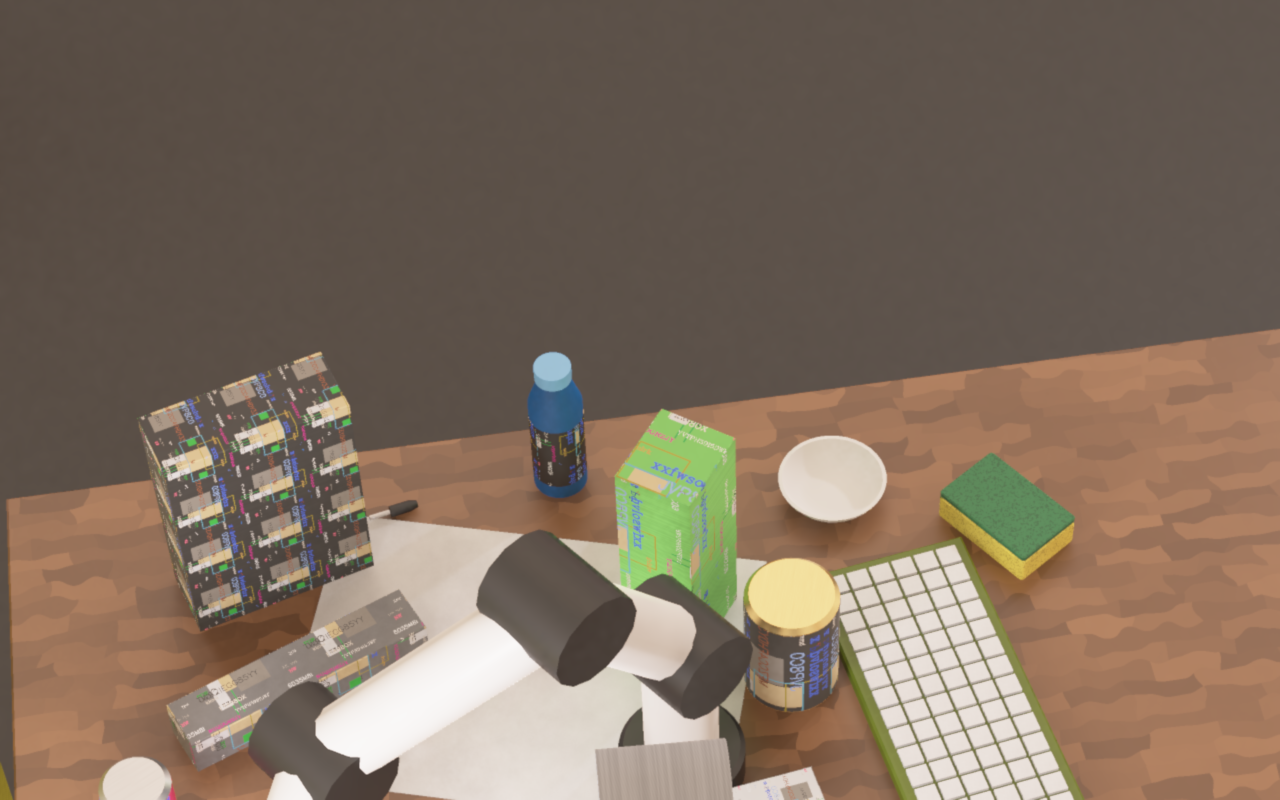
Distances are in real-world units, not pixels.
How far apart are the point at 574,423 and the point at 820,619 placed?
0.943 ft

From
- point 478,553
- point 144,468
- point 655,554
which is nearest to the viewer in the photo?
point 655,554

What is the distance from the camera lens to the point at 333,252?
375.7 centimetres

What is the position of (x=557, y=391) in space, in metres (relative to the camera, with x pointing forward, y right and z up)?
(2.543, -0.066, 0.007)

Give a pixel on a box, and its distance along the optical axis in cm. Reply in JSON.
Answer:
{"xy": [680, 509], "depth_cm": 237.3}

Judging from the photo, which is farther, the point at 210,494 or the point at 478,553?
the point at 478,553

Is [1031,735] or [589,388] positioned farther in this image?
[589,388]

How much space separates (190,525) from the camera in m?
2.456

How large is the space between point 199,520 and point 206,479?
0.046 metres

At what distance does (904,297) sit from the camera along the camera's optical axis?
3685 millimetres

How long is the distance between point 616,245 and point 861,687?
4.406 ft

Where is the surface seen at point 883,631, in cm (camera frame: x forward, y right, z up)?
(251.6, 19.2, -18.3)

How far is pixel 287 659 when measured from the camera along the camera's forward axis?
2490mm

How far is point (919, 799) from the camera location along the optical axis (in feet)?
7.925

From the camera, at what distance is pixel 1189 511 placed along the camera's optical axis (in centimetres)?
260.5

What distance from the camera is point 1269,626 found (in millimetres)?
2529

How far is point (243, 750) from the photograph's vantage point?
248.2 cm

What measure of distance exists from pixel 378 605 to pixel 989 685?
1.589ft
